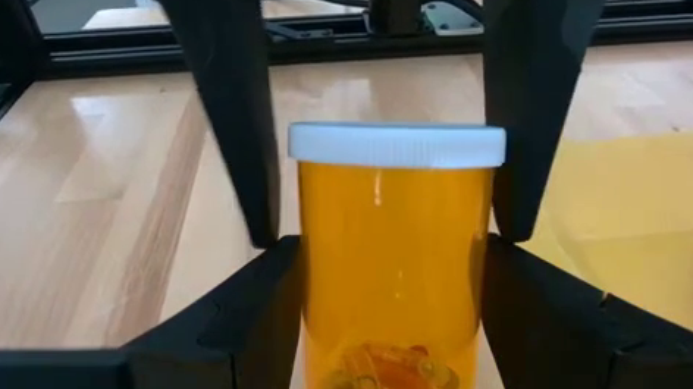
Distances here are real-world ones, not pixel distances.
As the crow flies, the spot at pixel [262, 376] to the spot at pixel [480, 354] is 18.1 cm.
The actual distance between the spot at pixel [375, 72] and the spot at pixel [629, 272] is close to 27.0 cm.
The 3D distance between the spot at pixel [463, 35] and the spot at pixel [546, 43] comes to 38.9 cm.
Between the spot at pixel [375, 72] and the spot at pixel [629, 272], the one closer to the camera is the spot at pixel [629, 272].
